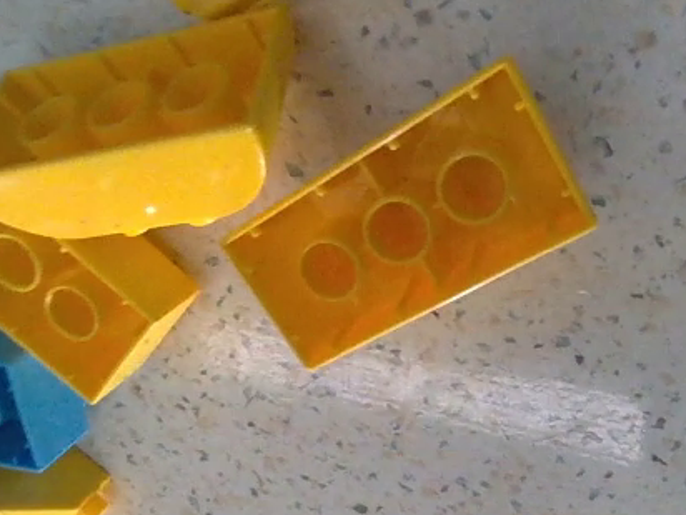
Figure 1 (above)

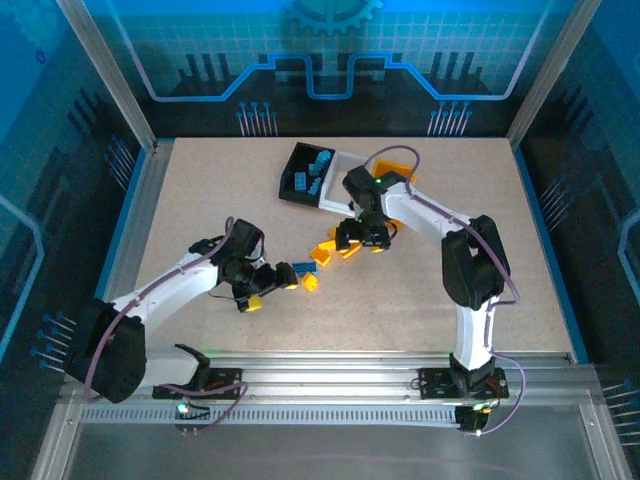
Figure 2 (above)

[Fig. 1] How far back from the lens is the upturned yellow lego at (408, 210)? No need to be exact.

That's 118 millimeters.

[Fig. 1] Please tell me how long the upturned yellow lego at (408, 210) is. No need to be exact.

I'd say 63 millimeters.

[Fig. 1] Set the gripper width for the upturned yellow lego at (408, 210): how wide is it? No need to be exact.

Something like 31 millimeters.

